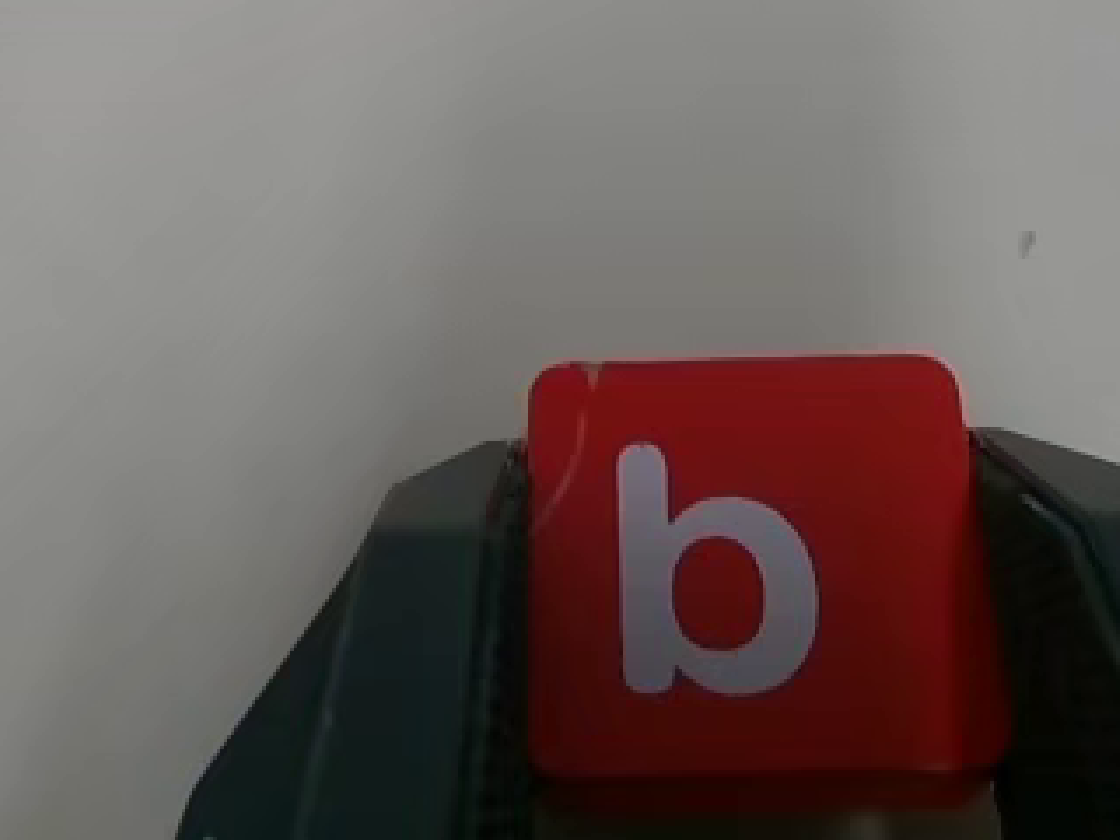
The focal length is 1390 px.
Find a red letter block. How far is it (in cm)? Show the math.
Location: (761, 603)
Edge pixels: (763, 362), (769, 807)
Size in pixels = sqrt((769 - 763)^2 + (807 - 362)^2) = 445 px
True size ≈ 2.9 cm
Depth = focal length * true size / size in pixels = 1390 * 2.9 / 445 = 9.1 cm
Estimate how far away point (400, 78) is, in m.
0.133
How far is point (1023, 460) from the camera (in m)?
0.089
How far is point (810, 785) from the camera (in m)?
0.082
